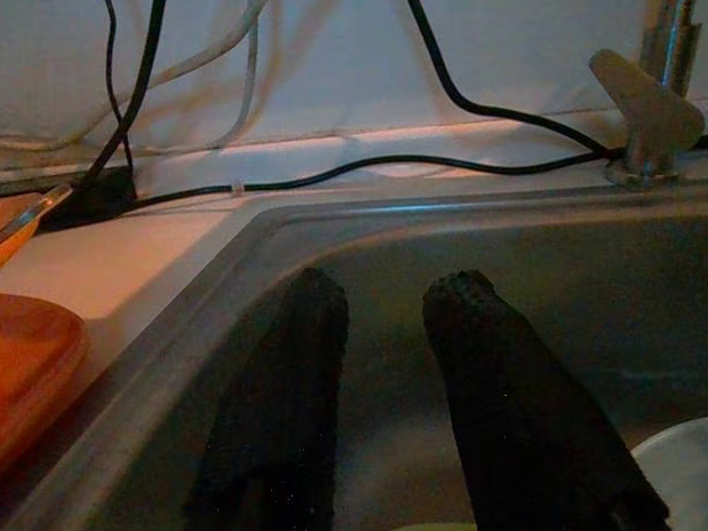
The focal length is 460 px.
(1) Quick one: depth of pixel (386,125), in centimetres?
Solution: 35.7
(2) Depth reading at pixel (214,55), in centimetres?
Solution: 28.9
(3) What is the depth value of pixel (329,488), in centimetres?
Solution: 6.8
